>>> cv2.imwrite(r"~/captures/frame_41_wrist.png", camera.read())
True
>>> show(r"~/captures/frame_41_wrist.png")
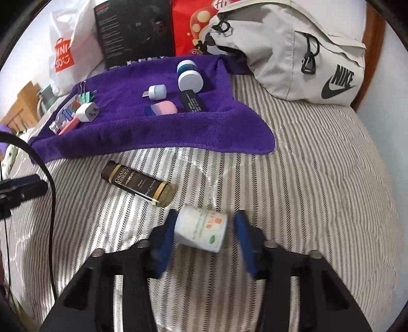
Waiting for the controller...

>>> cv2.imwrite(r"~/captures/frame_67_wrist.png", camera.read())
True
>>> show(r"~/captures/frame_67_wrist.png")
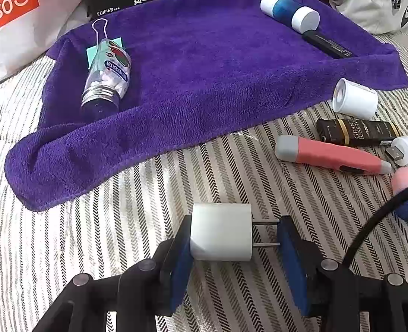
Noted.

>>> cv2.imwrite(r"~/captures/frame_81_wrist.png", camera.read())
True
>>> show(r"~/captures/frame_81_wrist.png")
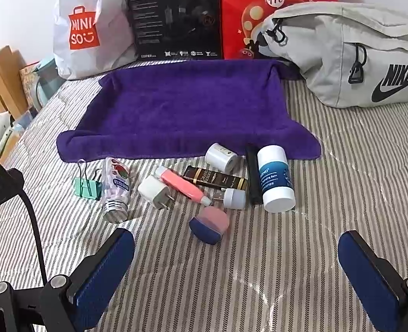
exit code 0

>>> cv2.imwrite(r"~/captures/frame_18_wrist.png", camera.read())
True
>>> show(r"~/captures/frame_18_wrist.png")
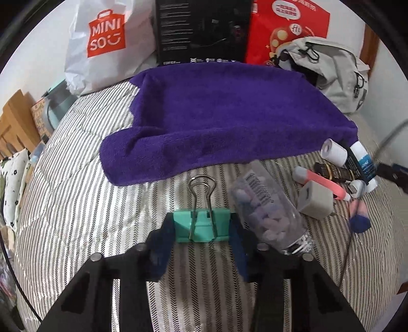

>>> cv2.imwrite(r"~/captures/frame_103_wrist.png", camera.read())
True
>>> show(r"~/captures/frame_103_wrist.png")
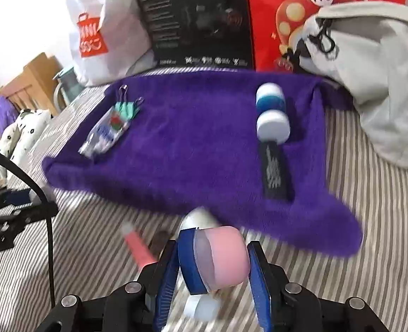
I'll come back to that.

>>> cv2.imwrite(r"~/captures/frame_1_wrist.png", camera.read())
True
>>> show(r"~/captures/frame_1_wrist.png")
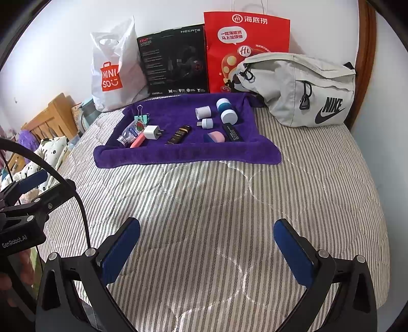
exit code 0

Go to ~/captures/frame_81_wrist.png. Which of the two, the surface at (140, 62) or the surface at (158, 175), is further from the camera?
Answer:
The surface at (140, 62), by depth.
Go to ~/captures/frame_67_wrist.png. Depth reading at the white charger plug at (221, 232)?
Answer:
9.9 centimeters from the camera.
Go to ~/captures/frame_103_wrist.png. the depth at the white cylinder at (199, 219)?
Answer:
The camera is 16.8 centimeters from the white cylinder at (199, 219).
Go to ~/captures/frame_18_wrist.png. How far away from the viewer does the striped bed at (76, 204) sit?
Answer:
12.8 centimeters or so.
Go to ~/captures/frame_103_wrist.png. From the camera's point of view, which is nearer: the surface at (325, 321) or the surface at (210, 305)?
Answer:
The surface at (325, 321).
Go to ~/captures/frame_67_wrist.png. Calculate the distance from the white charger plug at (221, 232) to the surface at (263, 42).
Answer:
My estimate is 20.3 centimeters.
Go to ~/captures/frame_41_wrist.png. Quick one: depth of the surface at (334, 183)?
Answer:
It's about 14.1 centimeters away.
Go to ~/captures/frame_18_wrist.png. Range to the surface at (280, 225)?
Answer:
Maybe 9.6 centimeters.
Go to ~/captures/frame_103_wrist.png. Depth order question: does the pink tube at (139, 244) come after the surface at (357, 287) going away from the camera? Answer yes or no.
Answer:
Yes
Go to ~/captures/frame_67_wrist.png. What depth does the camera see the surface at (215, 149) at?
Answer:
Looks like 15.2 centimeters.
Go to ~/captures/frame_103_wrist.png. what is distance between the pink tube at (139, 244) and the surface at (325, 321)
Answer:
They're about 16.6 centimeters apart.
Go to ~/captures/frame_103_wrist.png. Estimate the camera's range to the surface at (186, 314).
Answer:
It's 13.3 centimeters away.
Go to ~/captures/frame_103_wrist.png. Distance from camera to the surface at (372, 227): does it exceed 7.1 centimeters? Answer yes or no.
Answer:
Yes
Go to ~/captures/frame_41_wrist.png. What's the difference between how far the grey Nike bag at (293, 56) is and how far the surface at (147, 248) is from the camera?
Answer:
The gap is 7.8 centimeters.
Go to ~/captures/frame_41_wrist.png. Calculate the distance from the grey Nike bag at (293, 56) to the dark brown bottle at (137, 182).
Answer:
About 25.4 centimeters, straight-line.
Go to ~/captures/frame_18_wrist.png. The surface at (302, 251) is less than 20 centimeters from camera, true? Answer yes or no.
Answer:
Yes
